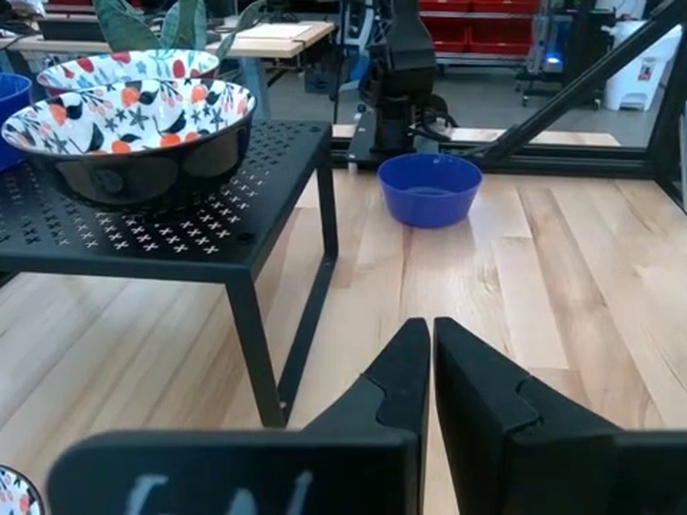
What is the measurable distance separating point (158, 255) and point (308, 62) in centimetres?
225.0

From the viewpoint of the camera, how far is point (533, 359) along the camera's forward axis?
1.136ft

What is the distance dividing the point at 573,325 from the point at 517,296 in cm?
5.5

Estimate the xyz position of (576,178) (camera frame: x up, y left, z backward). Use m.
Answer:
(0.110, -0.322, -0.612)

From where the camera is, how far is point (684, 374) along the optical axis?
323 millimetres

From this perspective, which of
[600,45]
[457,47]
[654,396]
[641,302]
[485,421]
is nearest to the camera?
[485,421]

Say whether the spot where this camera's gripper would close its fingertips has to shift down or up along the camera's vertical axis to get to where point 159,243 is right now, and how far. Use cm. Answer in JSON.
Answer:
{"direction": "up", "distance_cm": 2.7}

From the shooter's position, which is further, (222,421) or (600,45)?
(600,45)

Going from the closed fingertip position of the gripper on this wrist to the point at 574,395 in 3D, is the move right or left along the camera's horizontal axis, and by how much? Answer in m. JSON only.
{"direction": "right", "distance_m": 0.145}

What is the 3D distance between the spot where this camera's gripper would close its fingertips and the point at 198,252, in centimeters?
16.7

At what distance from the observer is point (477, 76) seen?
13.088ft

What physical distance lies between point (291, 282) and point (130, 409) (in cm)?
17.0

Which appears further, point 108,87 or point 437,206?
point 437,206

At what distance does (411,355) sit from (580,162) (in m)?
0.635

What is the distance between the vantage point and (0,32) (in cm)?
211.0

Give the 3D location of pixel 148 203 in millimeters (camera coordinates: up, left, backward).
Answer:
(27, 96, -241)

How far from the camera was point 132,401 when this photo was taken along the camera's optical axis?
0.341 meters

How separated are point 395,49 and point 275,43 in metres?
1.435

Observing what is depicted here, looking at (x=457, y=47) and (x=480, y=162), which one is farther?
(x=457, y=47)

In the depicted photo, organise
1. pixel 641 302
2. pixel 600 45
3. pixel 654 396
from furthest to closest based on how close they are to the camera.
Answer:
pixel 600 45
pixel 641 302
pixel 654 396

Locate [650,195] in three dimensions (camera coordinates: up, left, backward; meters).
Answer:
(0.081, -0.397, -0.559)

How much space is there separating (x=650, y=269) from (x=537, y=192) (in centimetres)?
18.6

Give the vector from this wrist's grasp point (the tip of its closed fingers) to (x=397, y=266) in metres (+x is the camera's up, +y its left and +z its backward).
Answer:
(0.011, -0.033, -0.351)

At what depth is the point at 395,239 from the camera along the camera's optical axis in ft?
1.638

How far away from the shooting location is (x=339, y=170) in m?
0.656

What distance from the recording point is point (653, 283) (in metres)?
0.413

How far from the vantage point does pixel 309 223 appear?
21.13 inches
